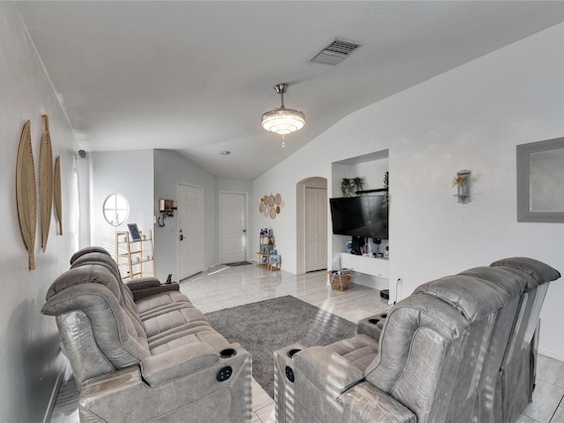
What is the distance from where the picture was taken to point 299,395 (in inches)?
60.5

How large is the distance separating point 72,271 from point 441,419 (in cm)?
192

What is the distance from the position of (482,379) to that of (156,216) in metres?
4.96

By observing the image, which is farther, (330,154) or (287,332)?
(330,154)

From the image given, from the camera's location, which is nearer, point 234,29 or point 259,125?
point 234,29

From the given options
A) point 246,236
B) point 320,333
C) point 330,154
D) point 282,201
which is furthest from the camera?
point 246,236

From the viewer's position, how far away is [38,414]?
1739mm

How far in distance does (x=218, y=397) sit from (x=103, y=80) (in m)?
2.65

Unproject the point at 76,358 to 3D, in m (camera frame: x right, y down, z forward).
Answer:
(-0.99, 0.72, 1.40)

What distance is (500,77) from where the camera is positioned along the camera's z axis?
291 cm

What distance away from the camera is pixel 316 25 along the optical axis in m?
2.13

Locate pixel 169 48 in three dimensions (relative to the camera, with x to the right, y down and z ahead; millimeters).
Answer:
(-843, -1225, 2153)

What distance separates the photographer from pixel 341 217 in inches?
196

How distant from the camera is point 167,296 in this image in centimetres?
297

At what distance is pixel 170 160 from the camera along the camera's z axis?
18.0ft

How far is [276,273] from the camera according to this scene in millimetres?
6370

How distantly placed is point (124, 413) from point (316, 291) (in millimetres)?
3839

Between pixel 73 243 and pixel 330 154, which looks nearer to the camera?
pixel 73 243

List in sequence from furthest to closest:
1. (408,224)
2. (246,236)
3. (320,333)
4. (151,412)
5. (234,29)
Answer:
(246,236) > (408,224) > (320,333) > (234,29) > (151,412)

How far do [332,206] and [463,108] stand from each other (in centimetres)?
247

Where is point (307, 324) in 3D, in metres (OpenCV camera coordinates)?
(0.31, 1.38, 3.48)

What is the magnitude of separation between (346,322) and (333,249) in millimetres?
1840

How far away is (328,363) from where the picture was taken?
1403mm
